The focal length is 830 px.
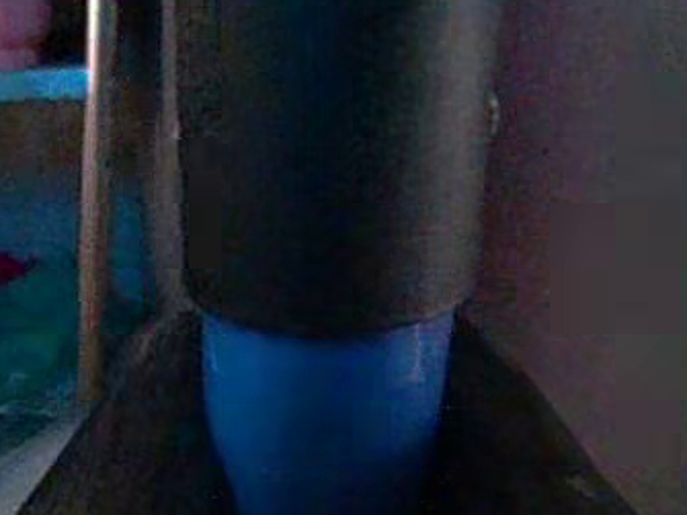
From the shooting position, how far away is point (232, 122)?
0.193 ft

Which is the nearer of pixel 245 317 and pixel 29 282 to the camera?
pixel 245 317

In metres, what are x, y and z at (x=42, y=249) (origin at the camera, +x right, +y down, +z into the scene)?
(-0.379, -0.011, 1.003)

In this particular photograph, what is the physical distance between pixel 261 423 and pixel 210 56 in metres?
0.028

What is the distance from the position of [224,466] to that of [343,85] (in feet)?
0.106

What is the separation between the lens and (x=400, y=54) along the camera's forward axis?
2.28 inches

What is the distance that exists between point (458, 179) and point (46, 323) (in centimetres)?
80.0

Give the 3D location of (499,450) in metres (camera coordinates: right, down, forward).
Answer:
(0.012, 0.016, 0.069)

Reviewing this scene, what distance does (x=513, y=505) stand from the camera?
0.065 m

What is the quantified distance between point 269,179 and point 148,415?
0.023 m

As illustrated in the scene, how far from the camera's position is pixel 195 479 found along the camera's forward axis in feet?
0.208

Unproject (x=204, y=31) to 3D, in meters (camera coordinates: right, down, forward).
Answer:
(-0.010, -0.016, 0.059)

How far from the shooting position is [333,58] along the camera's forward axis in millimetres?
57

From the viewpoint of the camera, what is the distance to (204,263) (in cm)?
6.3

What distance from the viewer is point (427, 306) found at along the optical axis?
0.063 meters

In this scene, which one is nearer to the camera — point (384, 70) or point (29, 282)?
point (384, 70)

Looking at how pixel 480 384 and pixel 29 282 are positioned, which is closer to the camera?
pixel 480 384

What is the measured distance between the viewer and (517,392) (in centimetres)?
7.4

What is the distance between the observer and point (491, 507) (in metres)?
0.066
